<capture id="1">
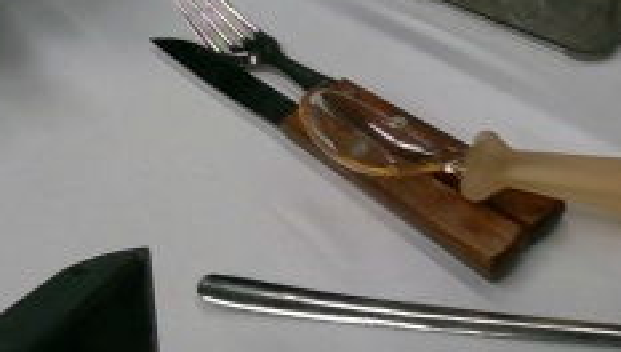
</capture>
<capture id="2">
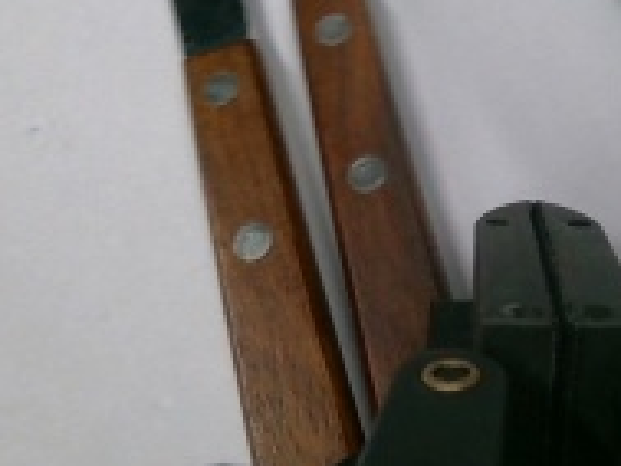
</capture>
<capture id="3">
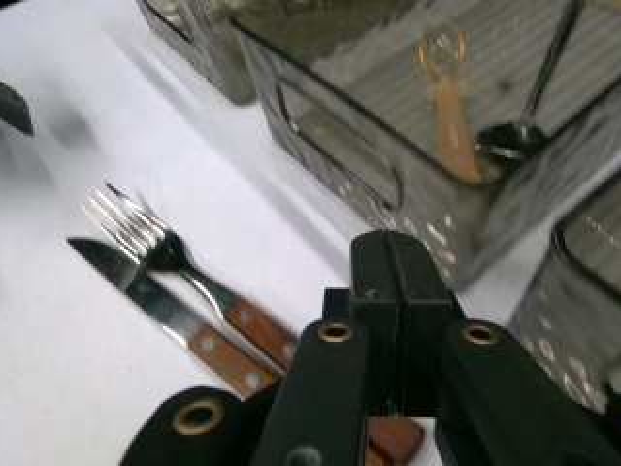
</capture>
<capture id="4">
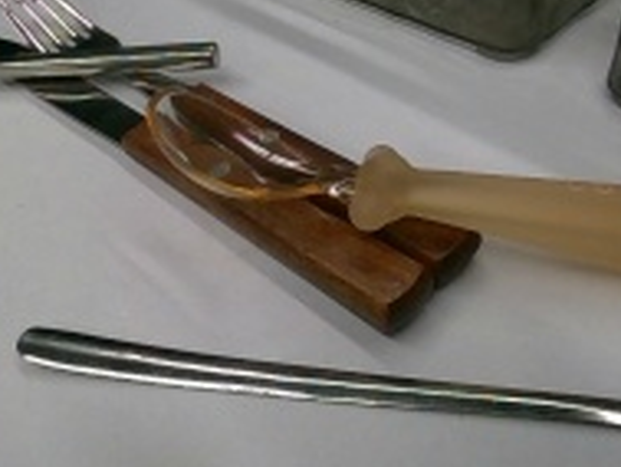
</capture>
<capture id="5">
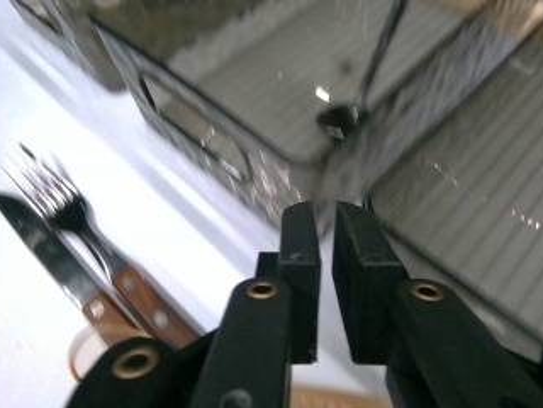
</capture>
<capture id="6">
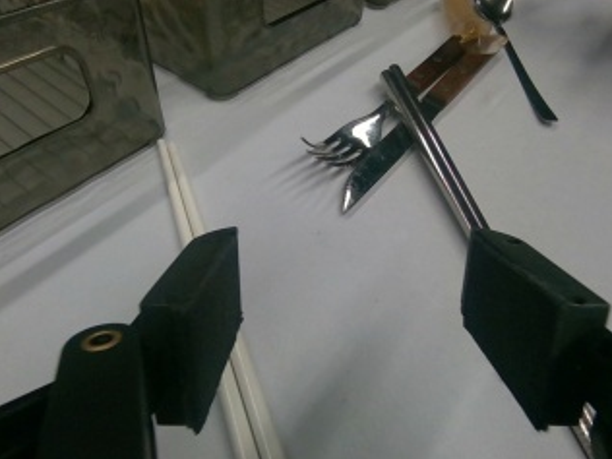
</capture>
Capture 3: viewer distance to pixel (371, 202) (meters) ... 0.191
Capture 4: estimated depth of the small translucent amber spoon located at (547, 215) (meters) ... 0.153
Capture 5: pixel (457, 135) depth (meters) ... 0.225
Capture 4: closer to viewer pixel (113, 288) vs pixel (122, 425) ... pixel (122, 425)
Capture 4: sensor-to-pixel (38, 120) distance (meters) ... 0.220
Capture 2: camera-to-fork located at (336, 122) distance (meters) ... 0.116
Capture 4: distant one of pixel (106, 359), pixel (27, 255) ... pixel (27, 255)
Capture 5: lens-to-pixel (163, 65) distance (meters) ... 0.166
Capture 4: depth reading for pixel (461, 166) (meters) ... 0.189
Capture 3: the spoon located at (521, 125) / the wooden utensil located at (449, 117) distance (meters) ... 0.040
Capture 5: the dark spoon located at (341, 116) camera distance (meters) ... 0.240
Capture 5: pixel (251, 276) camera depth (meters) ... 0.190
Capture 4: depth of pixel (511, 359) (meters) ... 0.150
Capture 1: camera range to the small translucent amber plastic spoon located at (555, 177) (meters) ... 0.147
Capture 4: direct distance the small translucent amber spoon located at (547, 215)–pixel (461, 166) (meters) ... 0.040
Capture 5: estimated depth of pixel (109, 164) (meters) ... 0.238
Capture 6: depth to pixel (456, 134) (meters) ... 0.244
